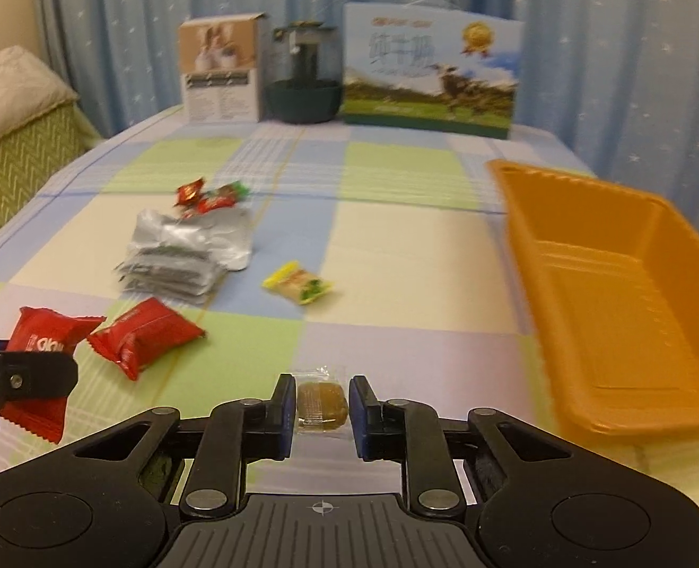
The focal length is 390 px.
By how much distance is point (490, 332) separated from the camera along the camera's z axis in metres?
0.256

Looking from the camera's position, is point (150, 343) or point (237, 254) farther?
point (237, 254)

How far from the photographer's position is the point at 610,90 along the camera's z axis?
0.607m

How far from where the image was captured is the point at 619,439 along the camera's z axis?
0.167 meters

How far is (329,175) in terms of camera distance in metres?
0.433

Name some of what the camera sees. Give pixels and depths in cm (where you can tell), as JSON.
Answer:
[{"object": "small clear-wrapped brown candy", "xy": [321, 401]}, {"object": "yellow candy", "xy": [297, 284], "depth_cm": 27.1}]

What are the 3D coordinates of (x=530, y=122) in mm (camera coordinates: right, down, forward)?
(381, -335, 721)

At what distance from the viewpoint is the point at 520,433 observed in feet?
0.259

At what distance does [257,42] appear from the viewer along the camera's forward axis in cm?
53.1

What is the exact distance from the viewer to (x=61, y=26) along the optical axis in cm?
95.0

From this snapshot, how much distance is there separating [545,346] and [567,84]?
702 mm

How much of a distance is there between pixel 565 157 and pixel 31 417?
70.2 cm

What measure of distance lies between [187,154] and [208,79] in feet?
0.576

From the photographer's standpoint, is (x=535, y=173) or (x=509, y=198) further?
(x=535, y=173)

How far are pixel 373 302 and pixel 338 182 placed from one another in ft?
0.626

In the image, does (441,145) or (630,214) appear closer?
(630,214)

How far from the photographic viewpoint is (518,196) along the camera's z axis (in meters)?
0.334

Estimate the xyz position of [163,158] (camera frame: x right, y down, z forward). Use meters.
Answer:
(-0.251, -0.172, 0.481)
